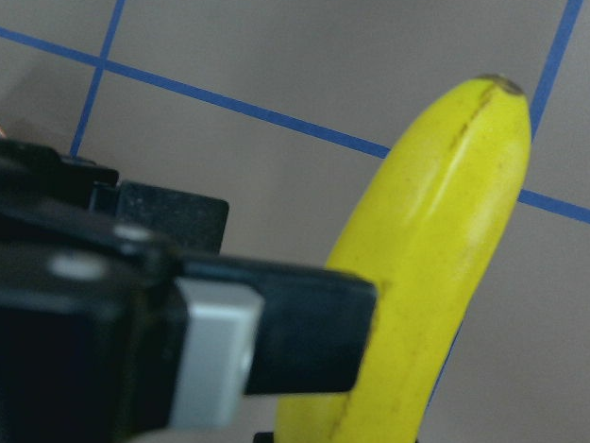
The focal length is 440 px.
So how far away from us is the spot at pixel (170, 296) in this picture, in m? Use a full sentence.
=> The distance from the camera to the spot at pixel (170, 296) is 0.068 metres.
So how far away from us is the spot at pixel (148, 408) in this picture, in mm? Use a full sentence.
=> The camera is separated from the spot at pixel (148, 408) by 64 millimetres.
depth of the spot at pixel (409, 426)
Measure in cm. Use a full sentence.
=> The spot at pixel (409, 426) is at a depth of 12.0 centimetres.
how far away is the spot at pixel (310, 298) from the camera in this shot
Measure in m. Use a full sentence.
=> The spot at pixel (310, 298) lies at roughly 0.083 metres from the camera.
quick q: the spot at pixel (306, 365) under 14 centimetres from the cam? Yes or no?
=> yes
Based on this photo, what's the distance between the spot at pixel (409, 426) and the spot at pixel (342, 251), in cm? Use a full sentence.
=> A straight line from the spot at pixel (409, 426) to the spot at pixel (342, 251) would be 5.1 centimetres long.
